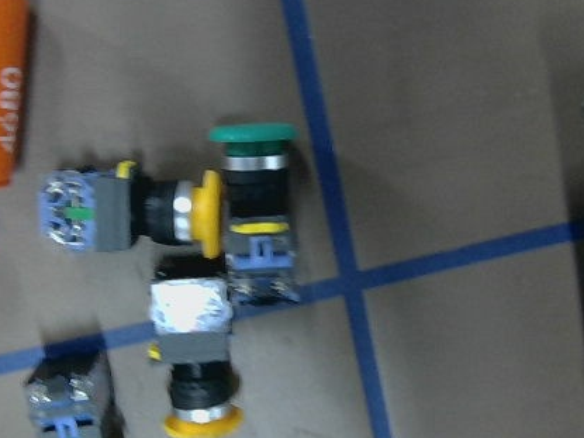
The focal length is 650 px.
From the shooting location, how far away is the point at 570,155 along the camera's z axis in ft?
1.044

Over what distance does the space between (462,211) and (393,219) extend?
34mm

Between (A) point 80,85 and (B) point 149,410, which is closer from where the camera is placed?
(A) point 80,85

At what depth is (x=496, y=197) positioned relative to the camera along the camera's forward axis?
1.050 feet

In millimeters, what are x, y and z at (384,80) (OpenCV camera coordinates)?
(43, -64, 307)

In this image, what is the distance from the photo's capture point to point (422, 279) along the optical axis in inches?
12.83

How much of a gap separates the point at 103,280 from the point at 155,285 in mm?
40

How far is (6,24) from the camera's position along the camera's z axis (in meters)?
0.261

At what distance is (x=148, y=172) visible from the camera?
306mm

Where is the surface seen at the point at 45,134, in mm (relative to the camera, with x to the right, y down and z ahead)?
(-113, -39, 299)

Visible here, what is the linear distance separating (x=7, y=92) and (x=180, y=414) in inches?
6.29

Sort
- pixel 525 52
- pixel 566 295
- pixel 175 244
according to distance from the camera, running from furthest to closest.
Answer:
pixel 566 295, pixel 525 52, pixel 175 244

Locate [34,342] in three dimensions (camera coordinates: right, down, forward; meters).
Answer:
(-0.127, 0.061, 0.317)

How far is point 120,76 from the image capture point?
0.977ft

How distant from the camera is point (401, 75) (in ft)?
1.009

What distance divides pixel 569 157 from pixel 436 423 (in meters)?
0.151

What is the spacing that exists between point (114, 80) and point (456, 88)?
0.519ft

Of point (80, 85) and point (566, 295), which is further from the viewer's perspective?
point (566, 295)

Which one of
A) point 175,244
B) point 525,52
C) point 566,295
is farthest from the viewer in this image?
point 566,295

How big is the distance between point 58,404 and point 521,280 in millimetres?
230

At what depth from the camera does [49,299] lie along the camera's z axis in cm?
31.4

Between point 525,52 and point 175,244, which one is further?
point 525,52

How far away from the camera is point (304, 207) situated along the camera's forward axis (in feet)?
1.036
